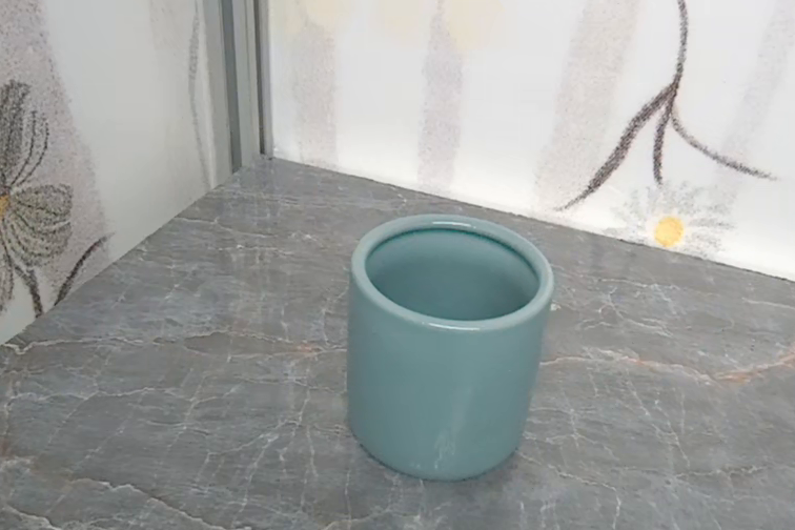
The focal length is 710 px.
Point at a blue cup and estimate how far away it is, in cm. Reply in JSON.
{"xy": [448, 345], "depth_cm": 23.6}
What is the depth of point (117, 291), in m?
0.356
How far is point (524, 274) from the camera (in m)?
0.276
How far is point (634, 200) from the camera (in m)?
0.488
